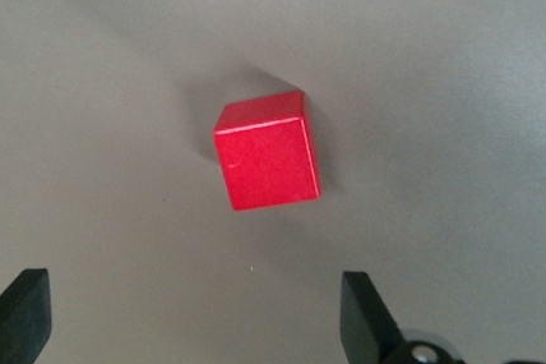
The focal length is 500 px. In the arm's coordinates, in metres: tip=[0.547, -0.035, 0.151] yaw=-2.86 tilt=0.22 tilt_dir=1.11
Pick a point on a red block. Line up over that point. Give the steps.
Red block: pixel (264, 141)
Spot straight below the gripper: (237, 183)
Offset right in the picture ≈ 0.015 m
Offset up in the picture ≈ 0.025 m
Picture right, in the arm's axes = (cos(yaw), sin(yaw)) = (cos(-2.86), sin(-2.86)) = (-0.961, -0.278)
Picture up, in the arm's axes = (-sin(yaw), cos(yaw)) = (0.278, -0.961)
Move = offset right * picture right + offset up * picture up = 0.015 * (-0.961, -0.278) + 0.025 * (0.278, -0.961) = (-0.007, -0.028) m
New position = tip + move = (0.547, -0.035) + (-0.007, -0.028) = (0.540, -0.063) m
Length of the move = sqrt((-0.007)^2 + (-0.028)^2) = 0.029 m
Already lined up (within 0.02 m)? 0.029 >= 0.02, so no
